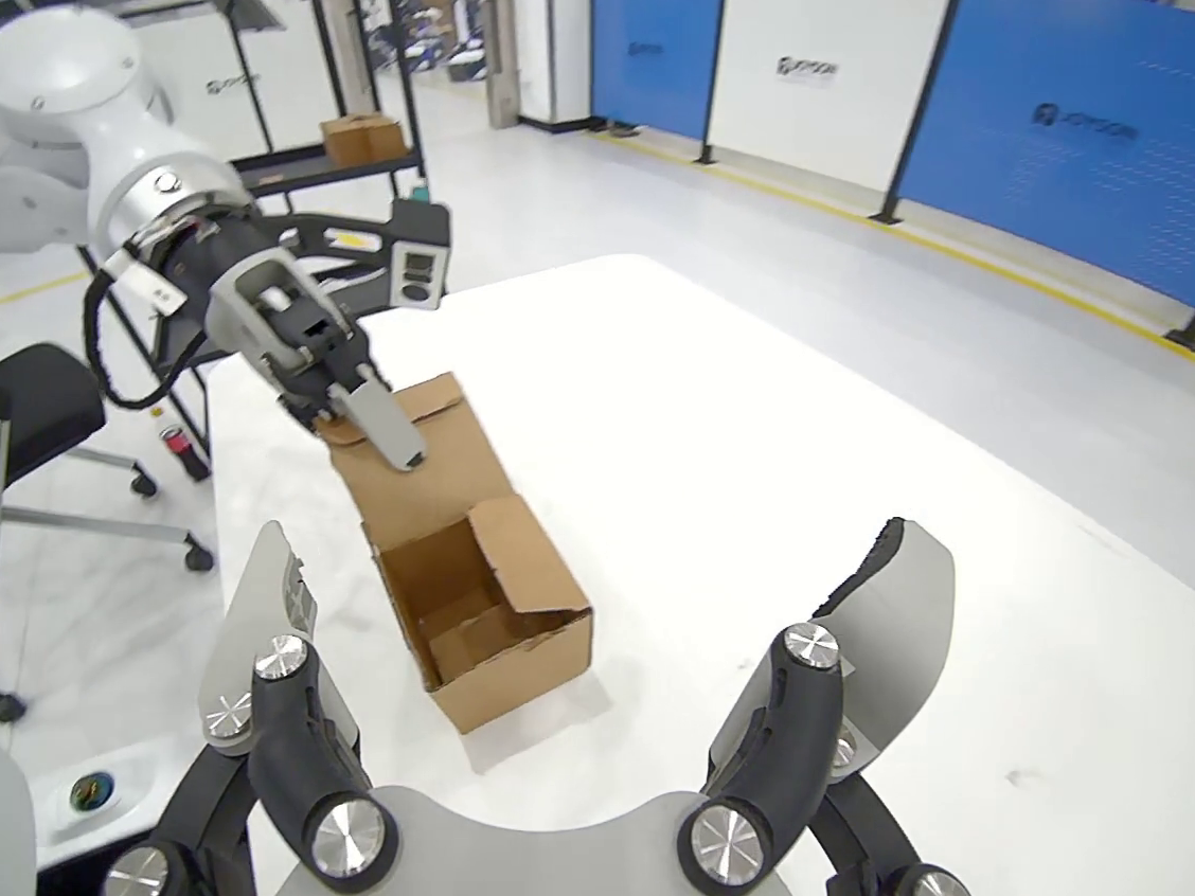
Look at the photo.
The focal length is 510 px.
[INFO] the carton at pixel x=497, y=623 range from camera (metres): 0.326
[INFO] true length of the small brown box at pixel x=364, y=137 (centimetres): 18.0
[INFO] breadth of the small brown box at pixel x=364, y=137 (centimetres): 12.4
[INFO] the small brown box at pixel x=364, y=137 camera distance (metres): 1.168
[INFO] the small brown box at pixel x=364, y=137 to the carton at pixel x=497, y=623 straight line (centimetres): 132.2
